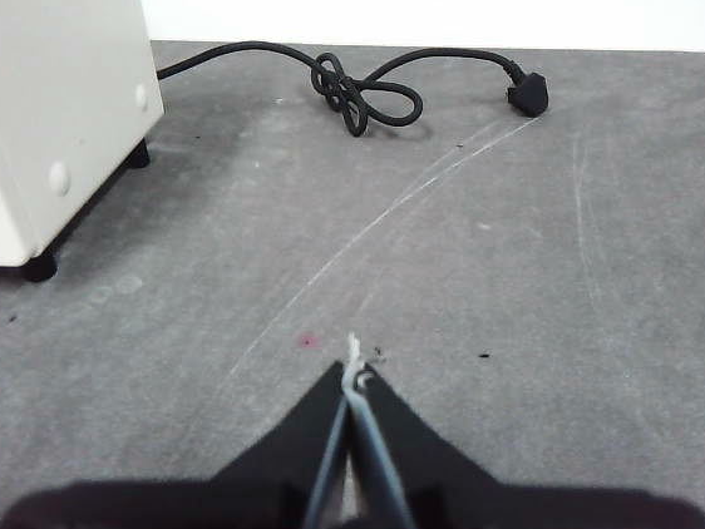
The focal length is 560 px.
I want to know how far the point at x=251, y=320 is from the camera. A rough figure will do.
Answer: 30 centimetres
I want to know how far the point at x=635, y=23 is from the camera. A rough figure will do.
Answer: 66 centimetres
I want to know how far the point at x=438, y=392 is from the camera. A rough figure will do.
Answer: 26 centimetres
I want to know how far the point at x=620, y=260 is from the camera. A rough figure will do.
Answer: 35 centimetres
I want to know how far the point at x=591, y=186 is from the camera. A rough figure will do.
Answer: 42 centimetres
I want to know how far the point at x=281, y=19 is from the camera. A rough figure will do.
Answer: 69 centimetres
